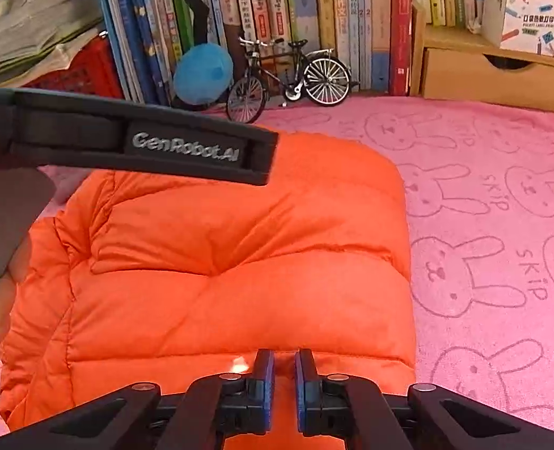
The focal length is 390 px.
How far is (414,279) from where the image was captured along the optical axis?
0.285m

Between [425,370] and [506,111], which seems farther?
[506,111]

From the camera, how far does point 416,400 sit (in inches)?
3.10

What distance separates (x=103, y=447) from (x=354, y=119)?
0.436 meters

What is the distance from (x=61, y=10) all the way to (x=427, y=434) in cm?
49.1

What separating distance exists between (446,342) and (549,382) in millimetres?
86

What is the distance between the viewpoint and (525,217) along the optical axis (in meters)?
0.319

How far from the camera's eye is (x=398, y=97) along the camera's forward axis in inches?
18.22

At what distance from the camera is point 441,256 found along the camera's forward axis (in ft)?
0.980

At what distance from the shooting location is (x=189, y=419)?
0.070 meters

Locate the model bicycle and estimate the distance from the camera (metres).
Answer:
(287, 79), 0.471 metres

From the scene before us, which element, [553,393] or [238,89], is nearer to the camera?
[553,393]

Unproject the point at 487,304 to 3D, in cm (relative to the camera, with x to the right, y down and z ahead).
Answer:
(15.9, 5.7, 26.3)

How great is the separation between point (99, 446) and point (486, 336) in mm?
265

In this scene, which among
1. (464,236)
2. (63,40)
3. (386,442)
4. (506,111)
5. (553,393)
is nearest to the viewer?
(386,442)

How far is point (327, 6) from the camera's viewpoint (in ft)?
1.399

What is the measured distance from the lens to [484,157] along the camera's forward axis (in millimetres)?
382

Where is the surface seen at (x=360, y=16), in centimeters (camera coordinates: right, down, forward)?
(9.8, -25.7, 42.6)
